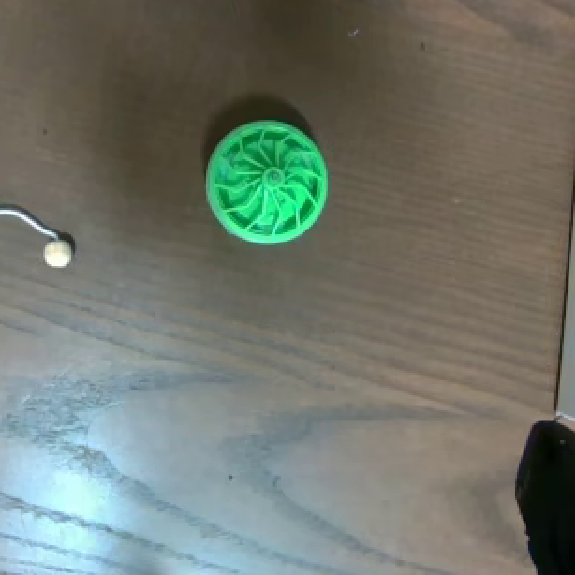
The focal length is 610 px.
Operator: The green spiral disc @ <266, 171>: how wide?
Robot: ~5.1 centimeters
